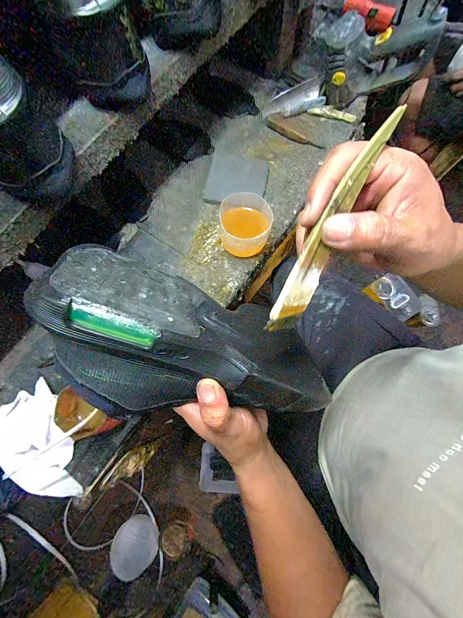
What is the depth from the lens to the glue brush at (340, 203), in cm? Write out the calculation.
Edges: (397, 107), (287, 326)
True size across the view ≈ 15.2 cm
Size in the image = √((397 − 287)² + (326 − 107)²) = 245 px
Focal length ≈ 250 px
Depth = focal length × true size / size in the image = 250 × 15.2 / 245 = 15.5 cm
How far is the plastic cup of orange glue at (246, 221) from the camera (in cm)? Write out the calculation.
Edges: (245, 192), (245, 258)
True size across the view ≈ 12.3 cm
Size in the image = 258 − 192 = 66 px
Depth = focal length × true size / size in the image = 250 × 12.3 / 66 = 46.6 cm
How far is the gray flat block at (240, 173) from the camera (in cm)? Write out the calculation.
Edges: (207, 176), (268, 176)
True size across the view ≈ 12.8 cm
Size in the image = 268 − 207 = 61 px
Depth = focal length × true size / size in the image = 250 × 12.8 / 61 = 52.5 cm
